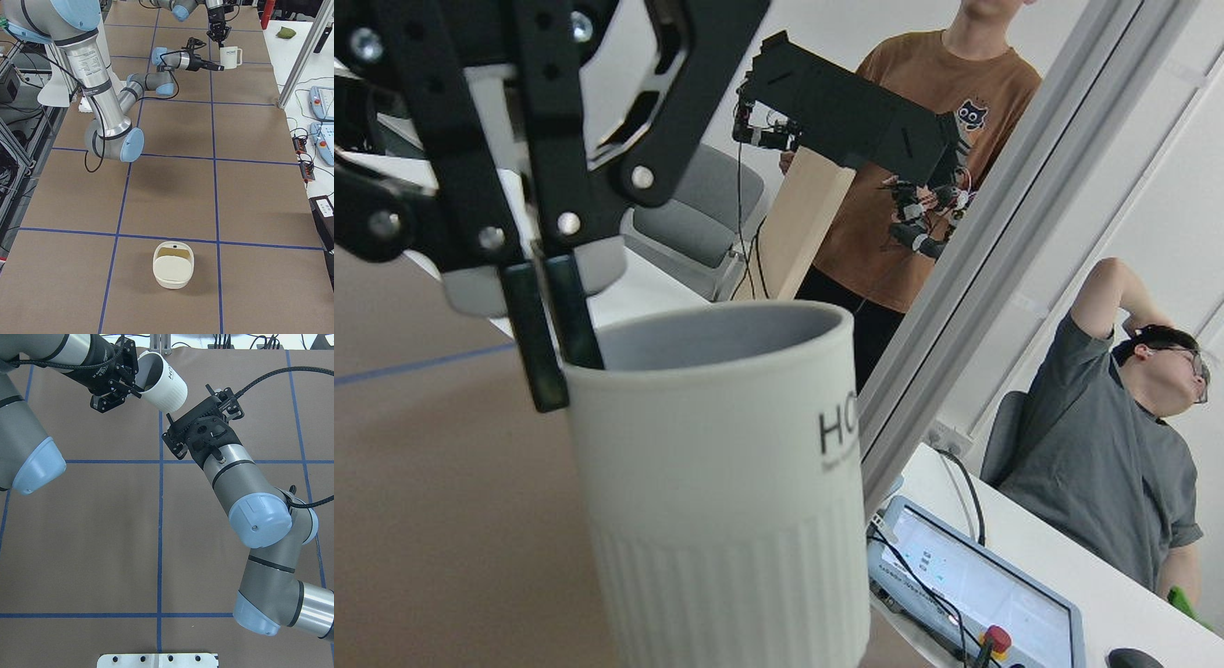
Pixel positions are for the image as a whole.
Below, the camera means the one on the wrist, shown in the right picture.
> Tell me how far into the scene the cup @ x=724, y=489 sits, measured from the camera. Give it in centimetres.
Relative to the camera, the cup @ x=724, y=489 sits at a depth of 15 cm.
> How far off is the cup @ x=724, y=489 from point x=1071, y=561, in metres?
Taking depth into account, point x=1071, y=561 and the cup @ x=724, y=489 are 1.13 m apart.
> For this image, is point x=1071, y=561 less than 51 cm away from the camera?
no
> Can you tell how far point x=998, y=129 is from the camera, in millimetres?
From the lens, point x=998, y=129 is about 1534 mm away.
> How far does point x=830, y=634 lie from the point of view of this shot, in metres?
The depth of point x=830, y=634 is 0.18 m.
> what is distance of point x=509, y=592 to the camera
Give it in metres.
Along the camera's viewing axis, point x=509, y=592 is 0.45 m out.
